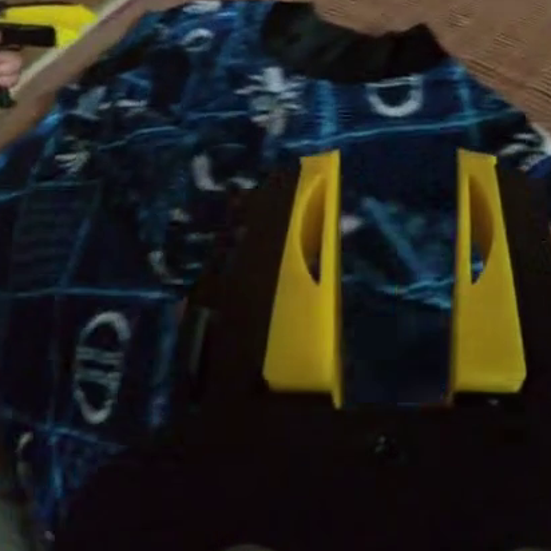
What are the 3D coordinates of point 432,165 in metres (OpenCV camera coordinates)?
(0.125, -0.086, 0.277)

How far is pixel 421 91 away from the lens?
294mm

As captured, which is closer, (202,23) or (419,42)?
(419,42)

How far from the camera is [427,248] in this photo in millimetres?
263

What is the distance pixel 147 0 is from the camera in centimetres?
57.9

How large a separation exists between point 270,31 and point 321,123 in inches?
7.08

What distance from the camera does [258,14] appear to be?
1.400 feet

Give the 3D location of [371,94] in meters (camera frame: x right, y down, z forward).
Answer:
(0.083, -0.165, 0.315)

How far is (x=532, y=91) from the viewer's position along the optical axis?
265 millimetres

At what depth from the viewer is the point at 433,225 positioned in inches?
10.46

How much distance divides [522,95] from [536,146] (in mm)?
71

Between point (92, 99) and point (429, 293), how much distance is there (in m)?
0.510

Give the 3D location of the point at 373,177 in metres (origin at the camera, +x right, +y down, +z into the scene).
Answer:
(0.079, -0.079, 0.296)

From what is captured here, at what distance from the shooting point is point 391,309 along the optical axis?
10.34 inches

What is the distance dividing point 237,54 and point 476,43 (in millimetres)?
284

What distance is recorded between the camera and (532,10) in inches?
11.40

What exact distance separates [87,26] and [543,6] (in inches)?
31.71

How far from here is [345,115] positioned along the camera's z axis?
318mm

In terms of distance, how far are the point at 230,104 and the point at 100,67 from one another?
0.985ft
